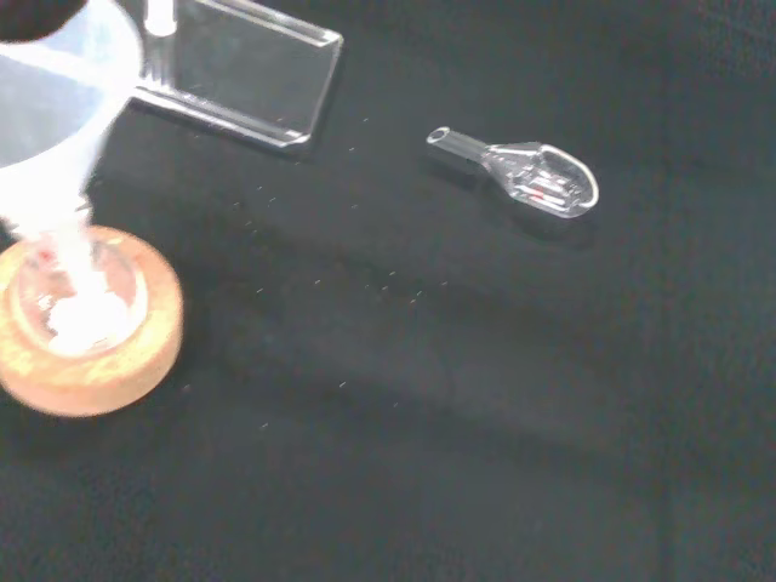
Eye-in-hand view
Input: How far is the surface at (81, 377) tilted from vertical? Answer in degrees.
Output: 76 deg
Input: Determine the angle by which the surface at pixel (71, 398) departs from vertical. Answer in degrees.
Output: 2 deg
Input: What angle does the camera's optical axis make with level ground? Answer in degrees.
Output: 55 deg
